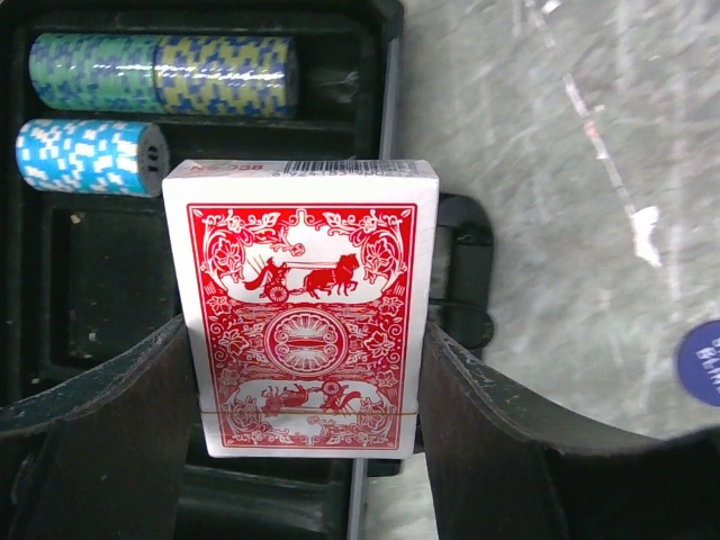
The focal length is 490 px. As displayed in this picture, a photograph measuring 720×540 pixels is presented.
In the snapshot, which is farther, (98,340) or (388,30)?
(98,340)

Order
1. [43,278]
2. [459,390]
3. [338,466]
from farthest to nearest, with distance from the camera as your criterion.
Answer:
1. [43,278]
2. [338,466]
3. [459,390]

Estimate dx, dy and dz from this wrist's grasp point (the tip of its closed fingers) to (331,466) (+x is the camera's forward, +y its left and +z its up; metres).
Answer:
(0.107, 0.001, -0.086)

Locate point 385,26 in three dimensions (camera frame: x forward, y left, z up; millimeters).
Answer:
(227, -12, 113)

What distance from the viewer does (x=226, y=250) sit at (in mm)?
117

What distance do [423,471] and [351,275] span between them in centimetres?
21.1

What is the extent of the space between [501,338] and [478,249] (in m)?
0.06

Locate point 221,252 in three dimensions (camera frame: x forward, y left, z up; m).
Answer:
(0.118, 0.034, 0.004)

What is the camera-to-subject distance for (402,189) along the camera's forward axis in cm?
11.2

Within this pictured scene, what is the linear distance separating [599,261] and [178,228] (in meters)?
0.24

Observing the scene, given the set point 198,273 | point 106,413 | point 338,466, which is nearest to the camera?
point 106,413

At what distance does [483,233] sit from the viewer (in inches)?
10.20

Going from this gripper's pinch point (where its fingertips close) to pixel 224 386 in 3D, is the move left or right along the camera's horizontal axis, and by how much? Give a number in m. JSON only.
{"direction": "left", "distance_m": 0.024}

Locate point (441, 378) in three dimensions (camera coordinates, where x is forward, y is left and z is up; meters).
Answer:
(0.111, -0.018, -0.025)

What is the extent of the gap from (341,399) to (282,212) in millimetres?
58

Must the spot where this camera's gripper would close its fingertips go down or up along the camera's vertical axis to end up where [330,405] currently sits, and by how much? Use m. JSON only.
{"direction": "down", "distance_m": 0.021}

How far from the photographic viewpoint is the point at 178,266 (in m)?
0.12

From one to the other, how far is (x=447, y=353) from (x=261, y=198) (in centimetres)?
5.6

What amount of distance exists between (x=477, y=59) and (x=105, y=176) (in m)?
0.21

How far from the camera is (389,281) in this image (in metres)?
0.12

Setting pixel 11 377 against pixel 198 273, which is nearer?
pixel 198 273

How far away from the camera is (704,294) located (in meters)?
0.27

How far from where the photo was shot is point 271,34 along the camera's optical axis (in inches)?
9.50

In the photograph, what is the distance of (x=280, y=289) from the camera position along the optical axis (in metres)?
0.12

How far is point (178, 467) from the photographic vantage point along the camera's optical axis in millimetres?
113

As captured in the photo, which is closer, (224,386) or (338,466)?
(224,386)

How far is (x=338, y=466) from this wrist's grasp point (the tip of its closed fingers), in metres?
0.13
